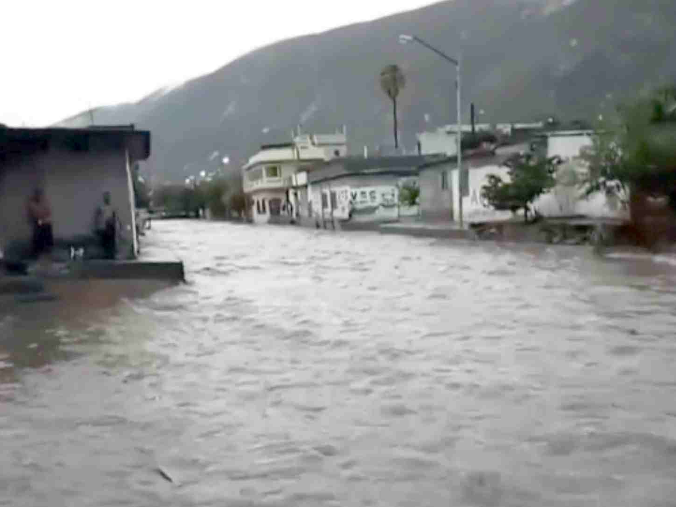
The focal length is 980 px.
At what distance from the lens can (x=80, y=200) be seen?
2201cm

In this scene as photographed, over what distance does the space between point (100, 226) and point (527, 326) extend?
11.8 metres

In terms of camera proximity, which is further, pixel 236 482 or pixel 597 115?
pixel 597 115

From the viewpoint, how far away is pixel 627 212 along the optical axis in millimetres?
31362

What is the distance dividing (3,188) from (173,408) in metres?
14.2

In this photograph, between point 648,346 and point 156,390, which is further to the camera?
point 648,346

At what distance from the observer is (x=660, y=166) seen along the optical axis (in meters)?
28.1

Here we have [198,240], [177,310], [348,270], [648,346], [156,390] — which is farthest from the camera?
[198,240]

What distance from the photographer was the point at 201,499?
20.1 ft

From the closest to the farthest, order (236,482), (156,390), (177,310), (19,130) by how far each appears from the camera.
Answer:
(236,482) < (156,390) < (177,310) < (19,130)

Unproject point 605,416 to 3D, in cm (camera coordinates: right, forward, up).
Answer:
(216, 799, -132)

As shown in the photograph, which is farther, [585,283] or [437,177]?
[437,177]

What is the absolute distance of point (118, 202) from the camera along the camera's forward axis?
73.3 feet

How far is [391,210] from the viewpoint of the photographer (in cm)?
6427

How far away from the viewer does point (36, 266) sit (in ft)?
63.2

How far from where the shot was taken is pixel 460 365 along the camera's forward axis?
34.1 feet

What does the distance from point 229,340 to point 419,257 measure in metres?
15.8

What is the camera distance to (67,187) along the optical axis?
2183 centimetres

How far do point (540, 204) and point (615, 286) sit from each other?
22271 mm

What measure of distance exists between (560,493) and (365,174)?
5914cm

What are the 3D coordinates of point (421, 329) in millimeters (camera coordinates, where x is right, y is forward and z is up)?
(1130, 13301, -1027)

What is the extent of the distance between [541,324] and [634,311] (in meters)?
1.90

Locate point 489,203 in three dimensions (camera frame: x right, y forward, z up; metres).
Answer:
(6.18, 40.13, 2.06)
